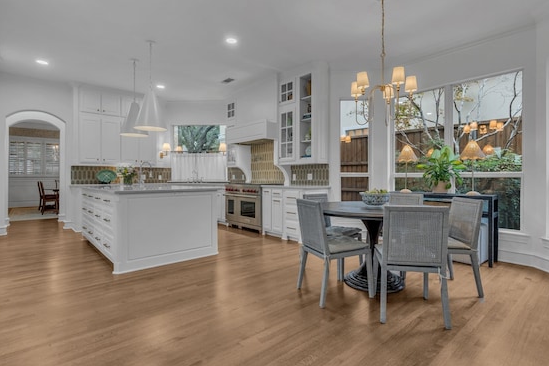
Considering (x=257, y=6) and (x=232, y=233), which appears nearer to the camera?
(x=257, y=6)

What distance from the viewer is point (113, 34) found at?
4.29 meters

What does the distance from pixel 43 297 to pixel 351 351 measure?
103 inches

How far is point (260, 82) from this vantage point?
20.2 feet

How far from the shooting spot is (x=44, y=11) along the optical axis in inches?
146

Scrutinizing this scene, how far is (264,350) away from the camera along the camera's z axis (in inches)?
76.2

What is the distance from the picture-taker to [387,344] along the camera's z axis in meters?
1.97

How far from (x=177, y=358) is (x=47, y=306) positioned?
1.46 m

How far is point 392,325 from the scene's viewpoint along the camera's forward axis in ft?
7.24

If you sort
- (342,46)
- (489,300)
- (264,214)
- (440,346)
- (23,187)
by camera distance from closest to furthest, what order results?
(440,346)
(489,300)
(342,46)
(264,214)
(23,187)

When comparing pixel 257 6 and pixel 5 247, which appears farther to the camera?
pixel 5 247

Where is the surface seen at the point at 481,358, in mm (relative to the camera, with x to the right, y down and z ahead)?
(1189, 1006, 1803)

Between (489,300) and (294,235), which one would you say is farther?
(294,235)

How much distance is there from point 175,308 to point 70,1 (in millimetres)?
3347

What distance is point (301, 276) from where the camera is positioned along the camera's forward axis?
9.48ft

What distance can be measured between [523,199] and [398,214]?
2674 millimetres

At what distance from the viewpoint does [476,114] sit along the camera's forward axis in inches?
166

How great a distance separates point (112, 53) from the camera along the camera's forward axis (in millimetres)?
4970

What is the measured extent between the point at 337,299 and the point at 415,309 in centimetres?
61

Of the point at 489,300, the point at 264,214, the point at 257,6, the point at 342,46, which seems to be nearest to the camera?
the point at 489,300

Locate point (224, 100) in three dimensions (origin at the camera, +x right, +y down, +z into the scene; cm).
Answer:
(-118, -197, 769)

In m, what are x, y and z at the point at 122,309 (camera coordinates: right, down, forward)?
(-1.18, 0.99, 2.57)

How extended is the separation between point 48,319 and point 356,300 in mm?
2333
